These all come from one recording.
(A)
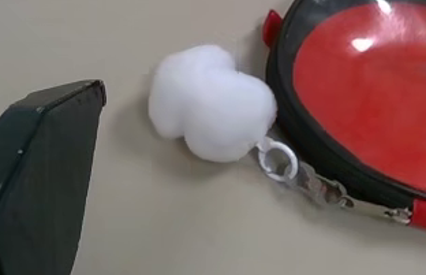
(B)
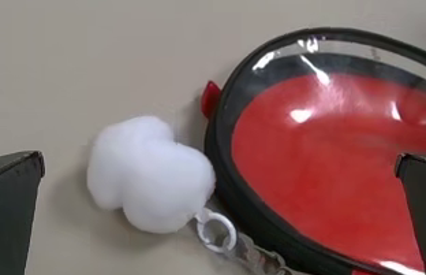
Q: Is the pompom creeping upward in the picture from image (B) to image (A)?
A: Yes.
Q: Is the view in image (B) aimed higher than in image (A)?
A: Yes.
